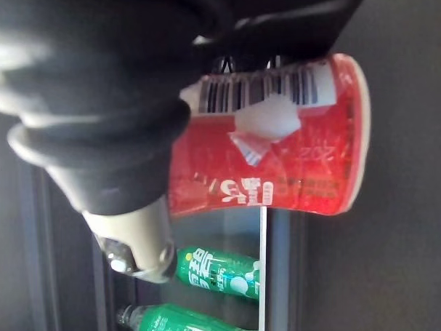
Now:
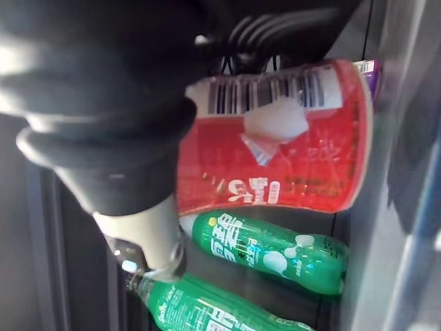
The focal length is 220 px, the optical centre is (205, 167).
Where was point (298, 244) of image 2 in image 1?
[255, 269]
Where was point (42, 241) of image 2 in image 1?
[39, 287]
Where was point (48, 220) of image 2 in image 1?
[44, 268]
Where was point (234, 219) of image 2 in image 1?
[206, 253]
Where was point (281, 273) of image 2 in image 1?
[245, 293]
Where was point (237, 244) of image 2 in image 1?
[210, 273]
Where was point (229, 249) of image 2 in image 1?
[203, 279]
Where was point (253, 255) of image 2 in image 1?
[222, 282]
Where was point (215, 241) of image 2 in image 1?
[192, 273]
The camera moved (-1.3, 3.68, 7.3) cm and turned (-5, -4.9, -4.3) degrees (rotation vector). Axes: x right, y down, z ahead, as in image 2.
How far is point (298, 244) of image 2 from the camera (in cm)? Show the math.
Match in image 1: (255, 269)
Lens distortion: small
Without the rotation = (255, 269) rotated by (5, 4.9, 4.3) degrees = (266, 252)
Parallax in x = 266 - 298 = -32 px
Pixels from centre = 266 - 205 = 61 px
Depth = (focal length × move right - pixels from centre × move ahead) / parallax = (220 × (-1.3) - 61 × 7.3) / (-32) = (-286 - 445.3) / (-32) = -731.3 / (-32) = 22.9 cm
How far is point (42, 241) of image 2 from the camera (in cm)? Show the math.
Match in image 1: (39, 287)
Lens distortion: small
Without the rotation = (39, 287) rotated by (5, 4.9, 4.3) degrees = (65, 247)
Parallax in x = 65 - 42 = 23 px
Pixels from centre = 65 - 205 = -140 px
Depth = (focal length × move right - pixels from centre × move ahead) / parallax = (220 × (-1.3) - (-140) × 7.3) / 23 = (-286 - (-1022)) / 23 = 736 / 23 = 32.0 cm
